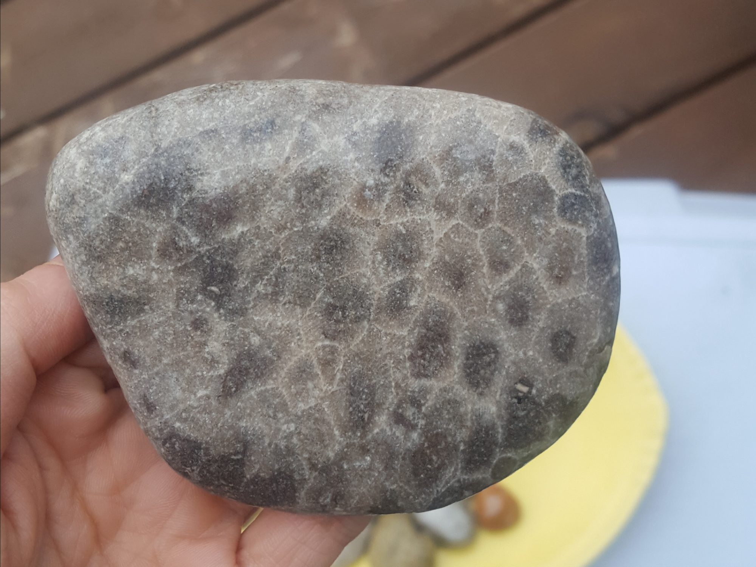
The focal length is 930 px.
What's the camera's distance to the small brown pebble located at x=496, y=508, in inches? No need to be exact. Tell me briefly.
13 in.

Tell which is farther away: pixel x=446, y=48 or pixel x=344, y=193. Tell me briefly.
Probably pixel x=446, y=48.

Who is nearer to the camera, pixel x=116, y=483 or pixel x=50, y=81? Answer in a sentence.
Pixel x=116, y=483 is in front.

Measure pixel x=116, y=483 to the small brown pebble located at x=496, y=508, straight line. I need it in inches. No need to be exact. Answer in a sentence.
It comes to 5 in.

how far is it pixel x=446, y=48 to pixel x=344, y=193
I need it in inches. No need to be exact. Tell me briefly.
Somewhere around 6 in.

